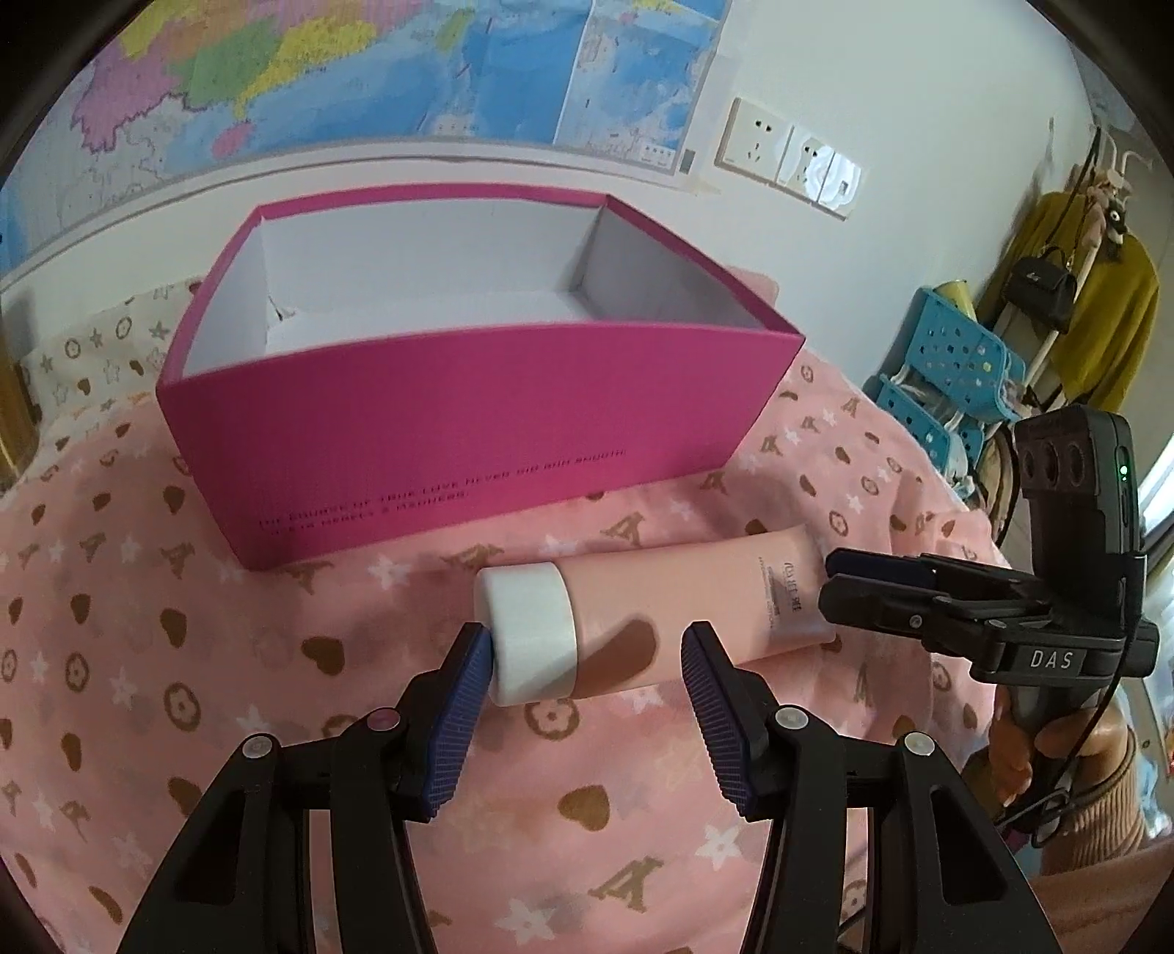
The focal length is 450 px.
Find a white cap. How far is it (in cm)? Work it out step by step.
Location: (523, 604)
Edges: (516, 566), (537, 700)
Size in pixels = sqrt((537 - 516)**2 + (700 - 566)**2) = 136 px
Actual size ~ 4.1 cm
Depth = focal length * actual size / size in pixels = 450 * 4.1 / 136 = 13.6 cm
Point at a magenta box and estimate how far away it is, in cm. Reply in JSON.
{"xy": [397, 359], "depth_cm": 12.7}
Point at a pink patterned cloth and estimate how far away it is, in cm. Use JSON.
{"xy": [588, 829], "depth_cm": 13.3}
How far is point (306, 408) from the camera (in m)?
0.12
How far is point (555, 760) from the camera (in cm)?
14.9
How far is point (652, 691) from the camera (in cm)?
17.6
